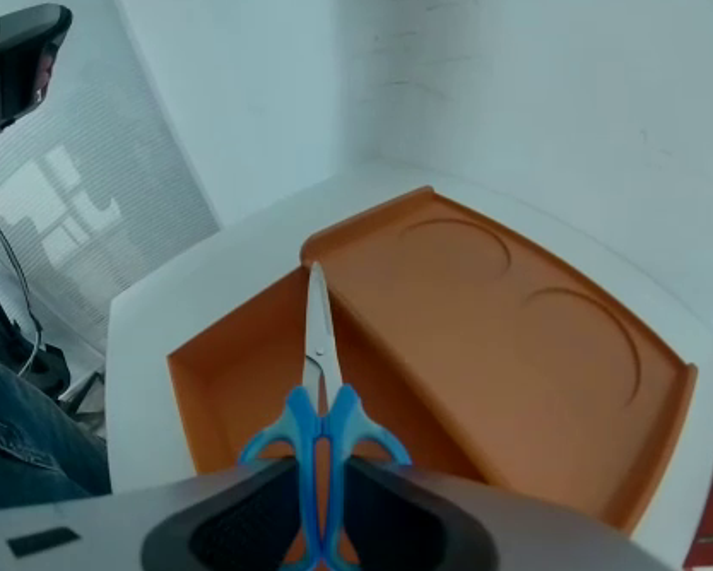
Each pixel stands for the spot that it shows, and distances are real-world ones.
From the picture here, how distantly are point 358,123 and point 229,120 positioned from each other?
2.276 feet

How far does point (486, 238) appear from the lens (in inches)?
7.45

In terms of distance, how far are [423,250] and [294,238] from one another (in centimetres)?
21.8

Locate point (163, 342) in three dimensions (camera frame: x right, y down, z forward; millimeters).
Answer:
(-222, 60, 243)

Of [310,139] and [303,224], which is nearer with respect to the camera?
[303,224]

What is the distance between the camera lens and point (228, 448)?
0.147 m

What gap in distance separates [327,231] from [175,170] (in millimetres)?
1248

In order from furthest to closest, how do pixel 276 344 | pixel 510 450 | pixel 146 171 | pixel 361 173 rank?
pixel 146 171 > pixel 361 173 > pixel 276 344 > pixel 510 450

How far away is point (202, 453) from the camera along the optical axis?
0.361 ft

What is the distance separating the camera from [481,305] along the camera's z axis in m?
0.151

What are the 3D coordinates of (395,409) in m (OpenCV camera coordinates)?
(0.029, 0.086, 0.167)

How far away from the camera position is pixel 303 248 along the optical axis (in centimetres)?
19.6

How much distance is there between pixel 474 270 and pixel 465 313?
0.120 ft

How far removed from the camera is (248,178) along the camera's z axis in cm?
107.2

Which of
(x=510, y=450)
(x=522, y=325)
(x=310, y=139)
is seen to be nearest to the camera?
(x=510, y=450)

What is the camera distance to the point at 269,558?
0.059 m

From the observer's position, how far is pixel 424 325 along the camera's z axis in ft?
0.485

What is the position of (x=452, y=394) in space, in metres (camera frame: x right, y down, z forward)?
(0.049, 0.052, 0.118)

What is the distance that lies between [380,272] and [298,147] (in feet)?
2.565

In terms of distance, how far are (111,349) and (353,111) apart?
0.636 metres

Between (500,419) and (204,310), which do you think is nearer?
(500,419)

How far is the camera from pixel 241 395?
0.597 feet

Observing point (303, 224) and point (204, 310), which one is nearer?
point (204, 310)
